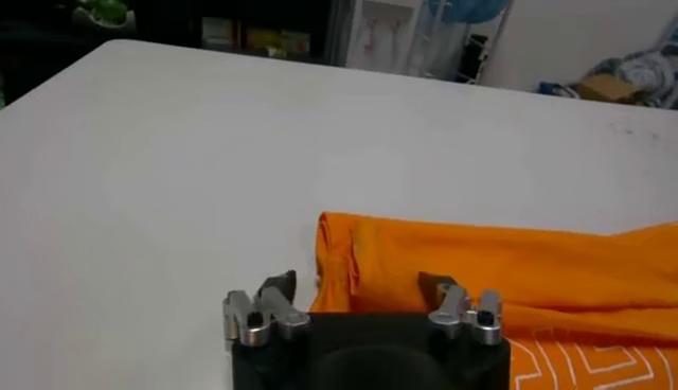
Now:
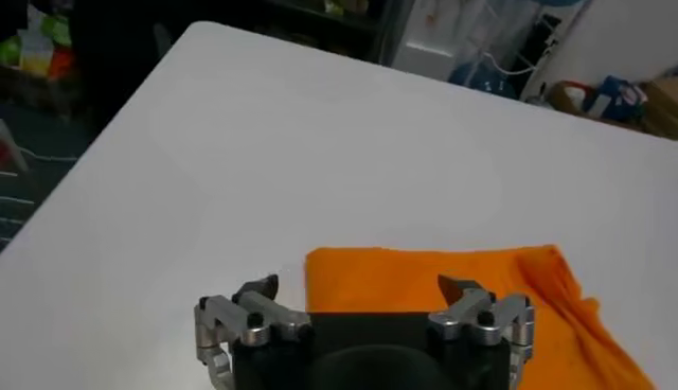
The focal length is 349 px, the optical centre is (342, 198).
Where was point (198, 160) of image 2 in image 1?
[101, 139]
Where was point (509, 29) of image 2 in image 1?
[443, 51]
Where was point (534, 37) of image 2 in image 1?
[467, 56]
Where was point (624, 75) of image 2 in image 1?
[555, 79]
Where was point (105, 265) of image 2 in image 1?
out of view
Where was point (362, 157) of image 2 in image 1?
[287, 127]
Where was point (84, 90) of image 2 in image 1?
hidden
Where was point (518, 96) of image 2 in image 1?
hidden
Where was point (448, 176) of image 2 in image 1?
[379, 136]
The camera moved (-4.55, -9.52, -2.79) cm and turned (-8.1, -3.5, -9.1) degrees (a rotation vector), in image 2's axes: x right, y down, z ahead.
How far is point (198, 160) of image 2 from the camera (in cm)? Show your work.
In image 1: (101, 139)
Lens distortion: small
Without the rotation = (101, 139) rotated by (8.1, 3.5, 9.1) degrees = (138, 54)
Shift in y = 54 - 160 = -106 px
Pixels from centre = 54 - 198 = -144 px
Depth = (focal length * move down - pixels from centre * move ahead) / shift = (349 * (-9.52) - (-144) * (-2.79)) / (-106) = (-3322.48 - 401.76) / (-106) = -3724.24 / (-106) = 35.1 cm
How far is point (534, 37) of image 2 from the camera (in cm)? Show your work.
In image 1: (467, 56)
Lens distortion: small
Without the rotation = (467, 56) rotated by (8.1, 3.5, 9.1) degrees = (529, 16)
Shift in y = 16 - 37 = -21 px
Pixels from centre = 16 - 198 = -182 px
Depth = (focal length * move down - pixels from centre * move ahead) / shift = (349 * (-9.52) - (-182) * (-2.79)) / (-21) = (-3322.48 - 507.78) / (-21) = -3830.26 / (-21) = 182.4 cm
